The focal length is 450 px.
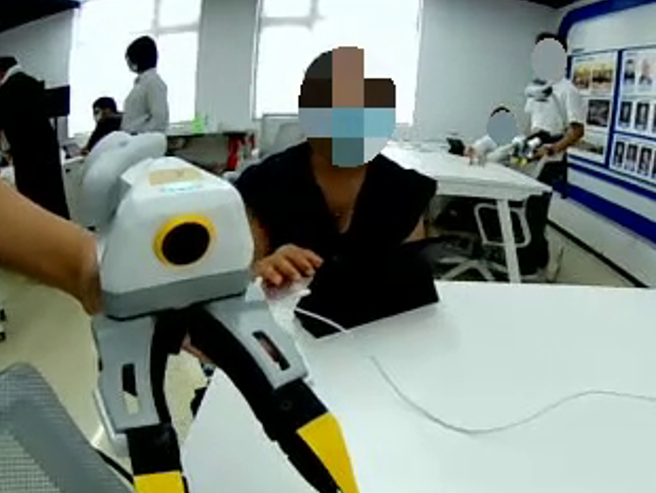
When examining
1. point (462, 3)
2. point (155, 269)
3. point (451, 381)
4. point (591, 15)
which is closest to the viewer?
point (155, 269)

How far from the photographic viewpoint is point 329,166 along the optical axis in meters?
0.871

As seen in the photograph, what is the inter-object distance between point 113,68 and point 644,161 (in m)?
5.388

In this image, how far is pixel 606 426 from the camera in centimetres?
38.0

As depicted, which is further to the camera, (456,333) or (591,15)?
(591,15)

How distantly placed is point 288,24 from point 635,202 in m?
3.771

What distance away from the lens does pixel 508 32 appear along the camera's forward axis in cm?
418.9

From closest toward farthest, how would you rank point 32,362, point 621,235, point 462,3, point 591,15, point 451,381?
point 451,381 → point 32,362 → point 621,235 → point 591,15 → point 462,3

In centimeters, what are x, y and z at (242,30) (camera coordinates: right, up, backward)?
(-99.0, 234.9, -439.7)

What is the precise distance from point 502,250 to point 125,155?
2480mm

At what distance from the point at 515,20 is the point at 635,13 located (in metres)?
1.657

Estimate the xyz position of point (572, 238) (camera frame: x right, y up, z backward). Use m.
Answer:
(2.366, 0.134, -3.891)

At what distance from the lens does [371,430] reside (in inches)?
15.89

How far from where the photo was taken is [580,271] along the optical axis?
315.7cm

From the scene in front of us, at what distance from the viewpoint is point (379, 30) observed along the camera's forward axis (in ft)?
14.169

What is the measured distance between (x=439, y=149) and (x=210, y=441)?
11.481 feet

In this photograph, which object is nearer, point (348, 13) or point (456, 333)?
point (456, 333)

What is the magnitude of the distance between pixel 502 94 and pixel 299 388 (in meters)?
4.869

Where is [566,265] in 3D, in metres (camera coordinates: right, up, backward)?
(1.938, -0.120, -3.281)

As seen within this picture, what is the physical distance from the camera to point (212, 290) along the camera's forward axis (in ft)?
0.718

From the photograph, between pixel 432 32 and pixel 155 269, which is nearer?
pixel 155 269

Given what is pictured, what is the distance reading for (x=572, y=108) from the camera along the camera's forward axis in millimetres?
2244

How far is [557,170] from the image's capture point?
2.323 m
